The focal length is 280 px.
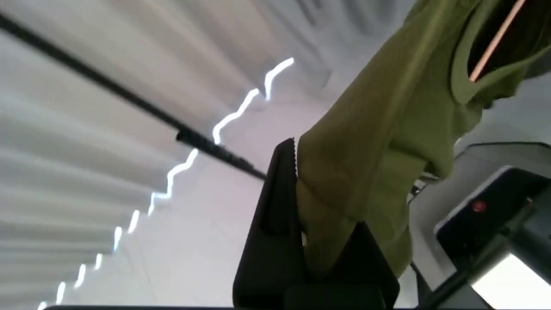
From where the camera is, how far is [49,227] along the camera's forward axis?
134.8 cm

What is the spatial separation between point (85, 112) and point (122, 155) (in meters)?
0.307

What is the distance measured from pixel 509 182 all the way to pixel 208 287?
3.925 feet

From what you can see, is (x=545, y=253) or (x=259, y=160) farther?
(x=259, y=160)

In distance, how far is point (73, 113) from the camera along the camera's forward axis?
109.1 centimetres

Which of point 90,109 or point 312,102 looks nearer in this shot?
point 90,109

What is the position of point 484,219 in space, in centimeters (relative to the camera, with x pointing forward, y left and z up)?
(70.9, -54.1, -16.2)

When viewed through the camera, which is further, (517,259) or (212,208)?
(212,208)

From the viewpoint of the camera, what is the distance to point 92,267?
1.678 meters

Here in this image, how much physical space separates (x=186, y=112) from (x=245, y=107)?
326mm

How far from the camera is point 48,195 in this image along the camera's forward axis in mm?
1229

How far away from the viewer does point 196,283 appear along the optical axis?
131.4 centimetres

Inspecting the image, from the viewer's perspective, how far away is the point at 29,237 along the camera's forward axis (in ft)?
4.286

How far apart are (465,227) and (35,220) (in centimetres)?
169.4

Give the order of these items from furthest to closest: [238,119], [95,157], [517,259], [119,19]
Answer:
[238,119]
[95,157]
[119,19]
[517,259]

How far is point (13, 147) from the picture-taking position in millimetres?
1029

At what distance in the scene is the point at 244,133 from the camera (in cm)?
151.2

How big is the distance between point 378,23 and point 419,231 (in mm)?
561

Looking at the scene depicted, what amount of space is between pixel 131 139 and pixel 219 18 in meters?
0.689

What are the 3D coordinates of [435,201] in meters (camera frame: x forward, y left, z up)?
(0.784, -0.457, -0.127)

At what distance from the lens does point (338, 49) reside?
2.210 feet

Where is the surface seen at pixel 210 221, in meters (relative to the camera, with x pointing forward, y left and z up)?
(1.411, 0.318, -0.332)

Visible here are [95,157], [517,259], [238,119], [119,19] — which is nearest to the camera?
[517,259]
